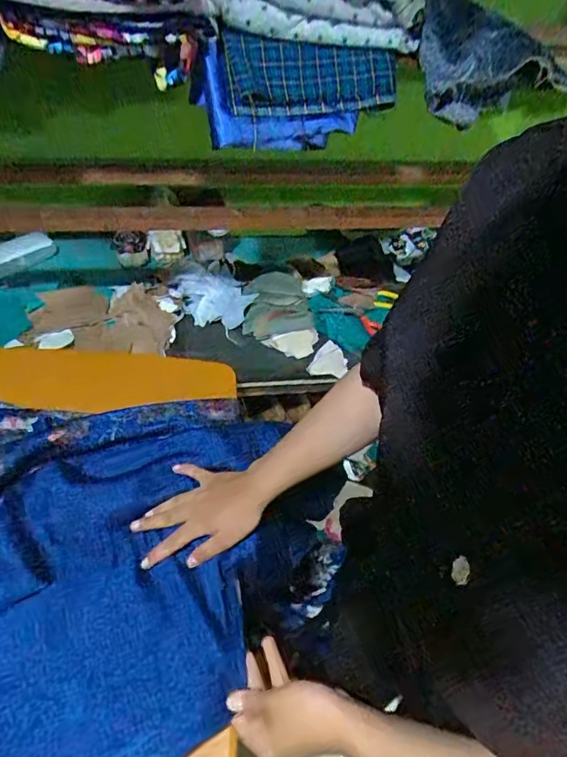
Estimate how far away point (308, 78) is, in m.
0.539
